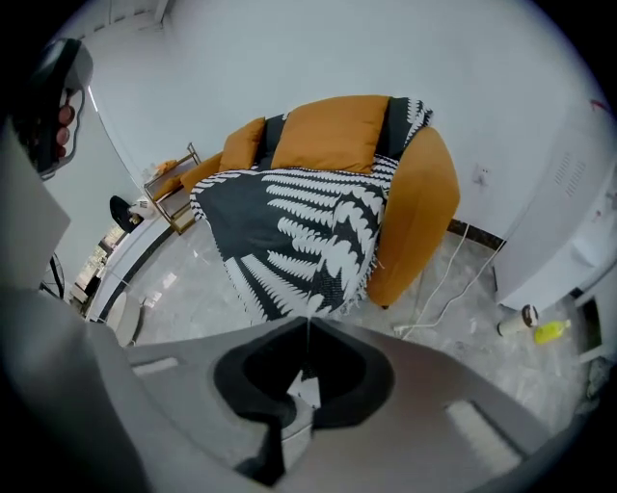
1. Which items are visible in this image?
Sofa, cushions, patterned throw, white cables, yellow bottle-like item, gripper.
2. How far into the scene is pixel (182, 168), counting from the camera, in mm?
1185 mm
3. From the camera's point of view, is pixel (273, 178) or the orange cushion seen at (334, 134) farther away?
pixel (273, 178)
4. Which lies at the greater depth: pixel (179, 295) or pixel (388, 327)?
pixel (179, 295)
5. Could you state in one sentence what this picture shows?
The picture shows an orange sofa covered with a black and white patterned throw against a pale wall, seen through a wide-angle camera above a gripper.
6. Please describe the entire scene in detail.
The fisheye view shows a room with pale walls and a shiny grey floor, where an orange sofa is draped with a black and white patterned throw and holds orange cushions. A white cabinet-like object stands to the right, with a yellow bottle-like item on the floor near it, and white cables trail across the floor beside the sofa. Parts of a grey and black gripper fill the foreground.
